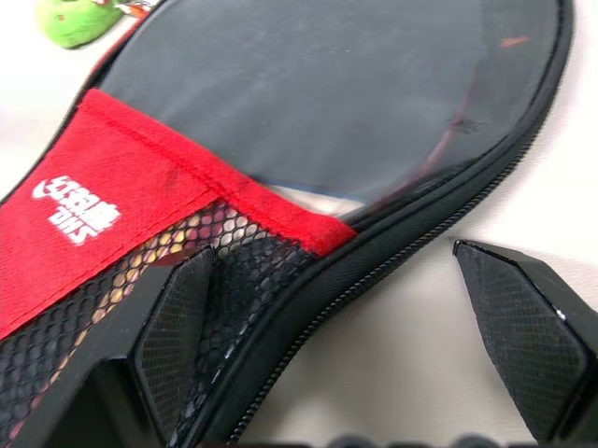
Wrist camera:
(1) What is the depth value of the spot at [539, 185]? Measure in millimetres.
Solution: Its depth is about 104 mm.
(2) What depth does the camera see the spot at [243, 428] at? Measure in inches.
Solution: It's about 3.4 in away.
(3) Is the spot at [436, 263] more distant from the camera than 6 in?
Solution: no
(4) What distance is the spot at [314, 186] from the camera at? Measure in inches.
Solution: Roughly 4.3 in from the viewpoint.
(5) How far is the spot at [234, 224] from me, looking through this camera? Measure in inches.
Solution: It's roughly 4.1 in from the lens.
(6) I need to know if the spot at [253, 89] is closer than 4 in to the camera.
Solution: no
